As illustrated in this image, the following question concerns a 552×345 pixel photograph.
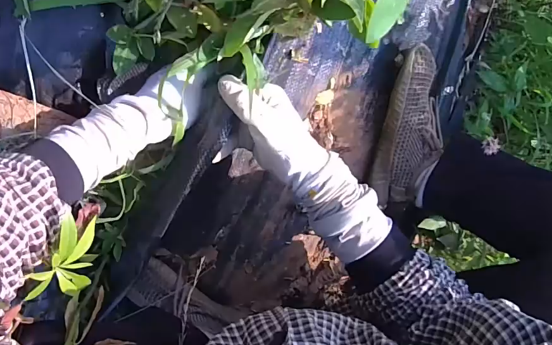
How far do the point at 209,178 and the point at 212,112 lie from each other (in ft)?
0.454

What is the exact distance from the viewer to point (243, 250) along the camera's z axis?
531 mm

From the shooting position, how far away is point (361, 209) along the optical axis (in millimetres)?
356

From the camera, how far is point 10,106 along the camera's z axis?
34.3 centimetres

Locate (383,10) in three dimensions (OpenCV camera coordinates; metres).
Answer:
(0.059, -0.081, 0.184)

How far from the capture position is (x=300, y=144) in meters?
0.359

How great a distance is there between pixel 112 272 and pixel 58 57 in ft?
0.983

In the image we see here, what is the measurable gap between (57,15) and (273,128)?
0.243 metres

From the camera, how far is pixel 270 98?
14.26 inches

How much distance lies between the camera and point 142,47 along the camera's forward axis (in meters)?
0.348

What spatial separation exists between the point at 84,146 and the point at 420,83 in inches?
16.72

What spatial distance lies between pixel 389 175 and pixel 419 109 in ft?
0.353

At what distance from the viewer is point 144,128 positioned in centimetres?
33.2

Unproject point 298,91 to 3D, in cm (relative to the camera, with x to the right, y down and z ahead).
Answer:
(3.1, -10.0, 48.0)

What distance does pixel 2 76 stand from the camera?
1.264ft

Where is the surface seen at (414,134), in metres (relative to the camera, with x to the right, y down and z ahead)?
(0.200, -0.052, 0.529)

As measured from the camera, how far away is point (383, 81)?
53.7cm
